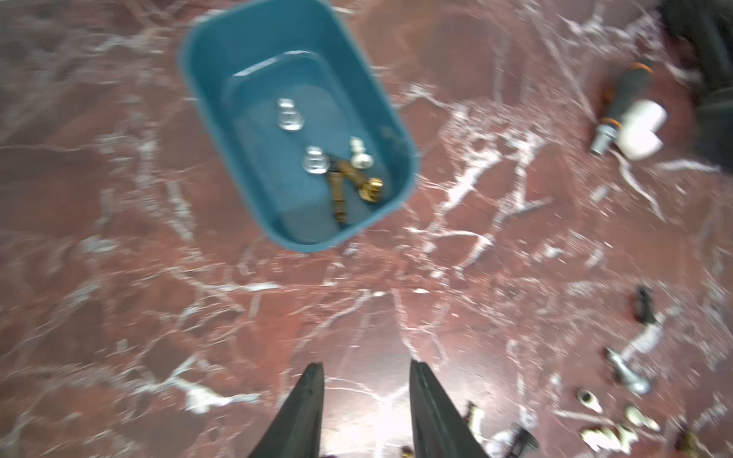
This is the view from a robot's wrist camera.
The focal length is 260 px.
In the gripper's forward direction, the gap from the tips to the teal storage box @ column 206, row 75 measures 0.248 m.
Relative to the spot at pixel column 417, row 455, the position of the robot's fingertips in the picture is higher.
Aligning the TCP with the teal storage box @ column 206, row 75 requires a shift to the left.
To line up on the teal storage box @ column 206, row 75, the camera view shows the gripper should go up.
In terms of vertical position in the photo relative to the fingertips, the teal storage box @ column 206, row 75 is further up.
